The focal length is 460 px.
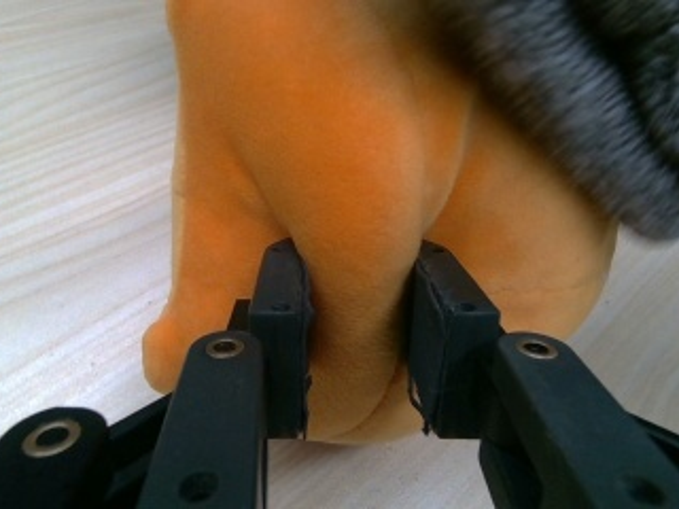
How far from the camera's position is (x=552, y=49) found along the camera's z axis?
9.4 cm

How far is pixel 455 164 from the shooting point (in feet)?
0.364

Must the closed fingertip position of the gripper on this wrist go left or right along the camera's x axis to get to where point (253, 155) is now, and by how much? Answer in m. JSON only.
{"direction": "left", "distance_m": 0.024}

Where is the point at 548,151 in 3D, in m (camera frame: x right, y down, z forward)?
(0.048, -0.024, 0.107)

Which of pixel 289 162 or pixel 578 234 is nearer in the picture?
pixel 289 162

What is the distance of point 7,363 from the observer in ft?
0.485

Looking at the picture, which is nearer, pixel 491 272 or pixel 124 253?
pixel 491 272

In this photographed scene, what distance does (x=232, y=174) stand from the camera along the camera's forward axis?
0.097 m

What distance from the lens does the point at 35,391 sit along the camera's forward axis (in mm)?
145

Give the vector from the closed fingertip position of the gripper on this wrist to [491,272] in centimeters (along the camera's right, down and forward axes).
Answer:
(3.2, -0.3, -0.3)

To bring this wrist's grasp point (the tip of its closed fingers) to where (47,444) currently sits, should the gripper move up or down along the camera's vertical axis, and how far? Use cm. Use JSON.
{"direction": "down", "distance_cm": 1.7}

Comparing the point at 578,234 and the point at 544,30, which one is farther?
the point at 578,234

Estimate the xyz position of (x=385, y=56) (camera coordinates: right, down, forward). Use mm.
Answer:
(9, -40, 94)

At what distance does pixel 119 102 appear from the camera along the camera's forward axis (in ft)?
0.754

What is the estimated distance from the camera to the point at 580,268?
118 mm

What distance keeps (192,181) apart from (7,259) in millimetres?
118

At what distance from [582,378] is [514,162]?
0.058 metres

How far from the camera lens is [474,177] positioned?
0.379ft

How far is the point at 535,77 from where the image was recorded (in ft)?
0.318

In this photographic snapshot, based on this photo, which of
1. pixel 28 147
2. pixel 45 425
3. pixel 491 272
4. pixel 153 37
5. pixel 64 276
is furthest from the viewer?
pixel 153 37

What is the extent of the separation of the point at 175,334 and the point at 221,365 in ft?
0.188

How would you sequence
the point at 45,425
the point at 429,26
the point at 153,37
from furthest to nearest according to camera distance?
the point at 153,37
the point at 429,26
the point at 45,425

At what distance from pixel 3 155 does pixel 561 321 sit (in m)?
0.230

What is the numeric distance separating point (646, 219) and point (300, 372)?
92 millimetres

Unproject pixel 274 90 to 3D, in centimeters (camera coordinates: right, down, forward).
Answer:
(-1.4, -3.5, 9.9)

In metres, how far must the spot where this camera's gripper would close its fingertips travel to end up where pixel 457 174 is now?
0.037

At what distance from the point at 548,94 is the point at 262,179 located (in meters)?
0.064
